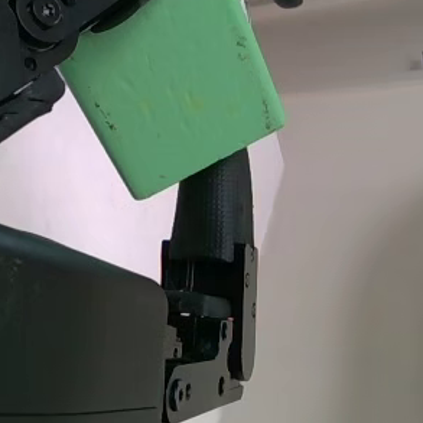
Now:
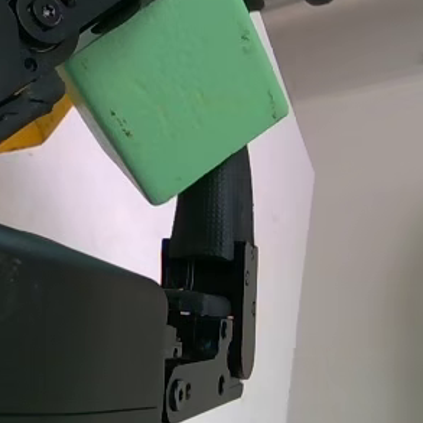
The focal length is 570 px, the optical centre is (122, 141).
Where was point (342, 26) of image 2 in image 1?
[334, 26]
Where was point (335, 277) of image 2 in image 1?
[293, 267]
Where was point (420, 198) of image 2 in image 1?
[384, 200]
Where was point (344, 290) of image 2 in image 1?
[299, 280]
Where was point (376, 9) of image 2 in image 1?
[369, 12]
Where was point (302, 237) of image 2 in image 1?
[266, 226]
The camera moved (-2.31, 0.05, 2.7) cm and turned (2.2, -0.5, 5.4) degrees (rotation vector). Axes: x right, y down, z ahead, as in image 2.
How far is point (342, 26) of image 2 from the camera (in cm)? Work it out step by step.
Match in image 1: (334, 26)
Lens distortion: small
With the camera's turn undone = (334, 26) rotated by (-2.2, 0.5, -5.4) degrees = (327, 29)
Shift in x = 327 - 342 = -15 px
Pixels from centre = 327 - 122 = 205 px
Depth = (focal length · move right - pixels from centre · move ahead) / shift = (570 · (-2.31) - 205 · 2.7) / (-15) = (-1316.7 - 553.5) / (-15) = -1870.2 / (-15) = 124.7 cm
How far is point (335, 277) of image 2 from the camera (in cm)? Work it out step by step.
Match in image 1: (293, 267)
Lens distortion: small
With the camera's turn undone = (293, 267) rotated by (-2.2, 0.5, -5.4) degrees = (312, 273)
Shift in x = 312 - 335 = -23 px
Pixels from centre = 312 - 122 = 190 px
Depth = (focal length · move right - pixels from centre · move ahead) / shift = (570 · (-2.31) - 190 · 2.7) / (-23) = (-1316.7 - 513) / (-23) = -1829.7 / (-23) = 79.6 cm
